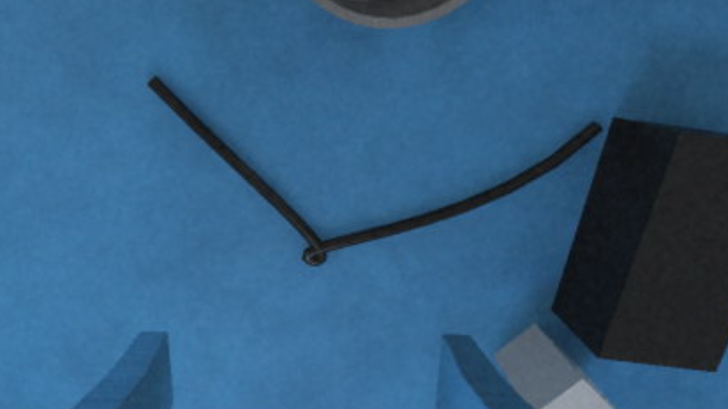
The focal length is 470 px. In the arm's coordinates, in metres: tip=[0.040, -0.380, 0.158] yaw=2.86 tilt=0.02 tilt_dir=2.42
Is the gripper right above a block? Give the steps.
Block: pixel (563, 394)
Going straight down, the gripper lands at: (301, 229)
Gap right in the picture ≈ 0.122 m
Gap up in the picture ≈ -0.067 m
Picture right, in the arm's axes = (cos(yaw), sin(yaw)) = (cos(2.86), sin(2.86)) = (-0.961, 0.278)
Picture up, in the arm's axes = (-sin(yaw), cos(yaw)) = (-0.278, -0.961)
Move = gap right · picture right + gap up · picture up = 0.122 · (-0.961, 0.278) + (-0.067) · (-0.278, -0.961) = (-0.099, 0.098) m
Target = tip + move = (0.040, -0.380) + (-0.099, 0.098) = (-0.059, -0.282) m
Distance to move = √((-0.099)² + 0.098²) = 0.139 m
Lined up (within 0.02 m)? 0.139 ≥ 0.02, so no
